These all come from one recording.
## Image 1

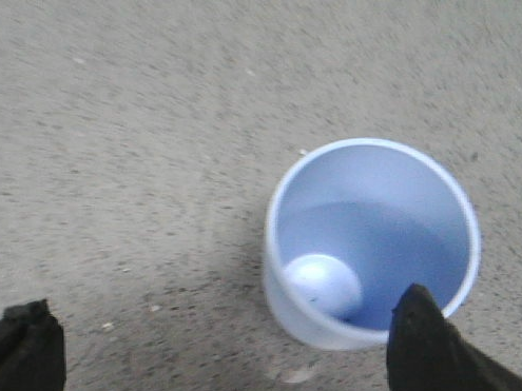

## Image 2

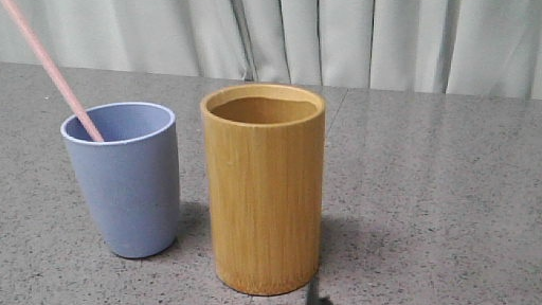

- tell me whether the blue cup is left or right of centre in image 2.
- left
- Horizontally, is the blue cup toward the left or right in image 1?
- right
